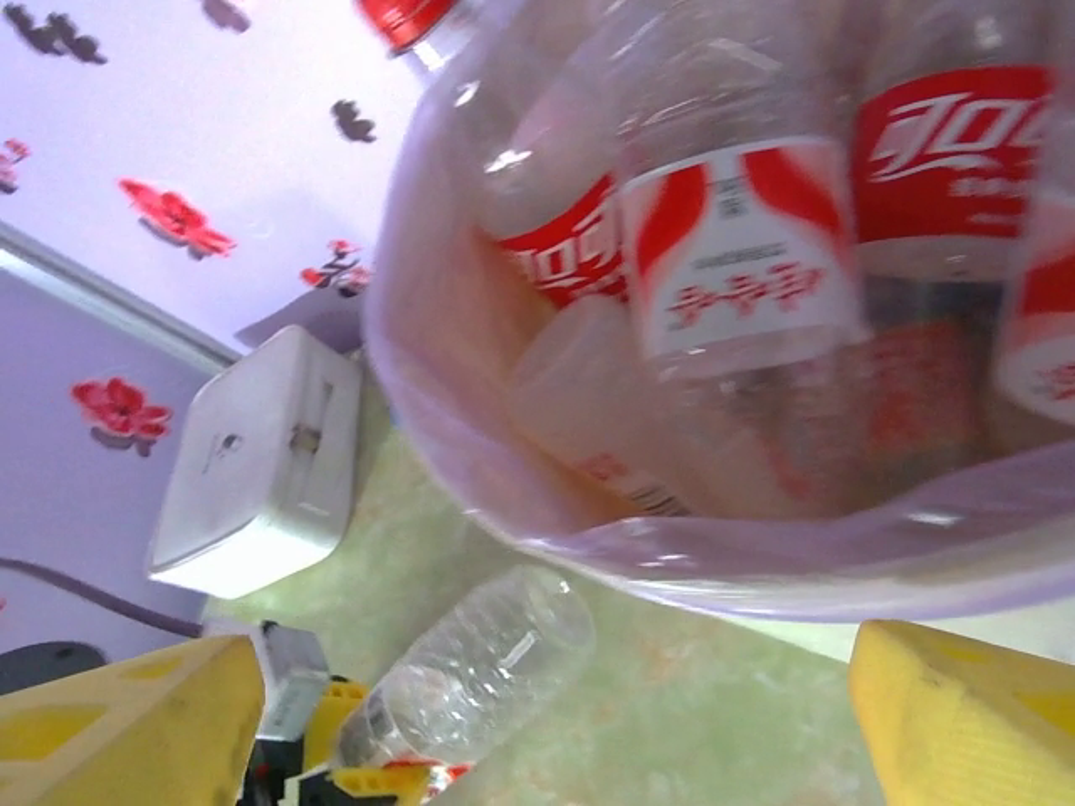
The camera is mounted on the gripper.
(1) How wide must the gripper open to fit around the held bottle in cm? Format: JSON
Solution: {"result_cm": 7.7}
(2) Figure out the length of the held bottle. (in cm) Format: JSON
Solution: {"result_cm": 14.7}
(3) Work out which of the bin and the bottles is closer to the camera. Format: JSON
Solution: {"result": "bin"}
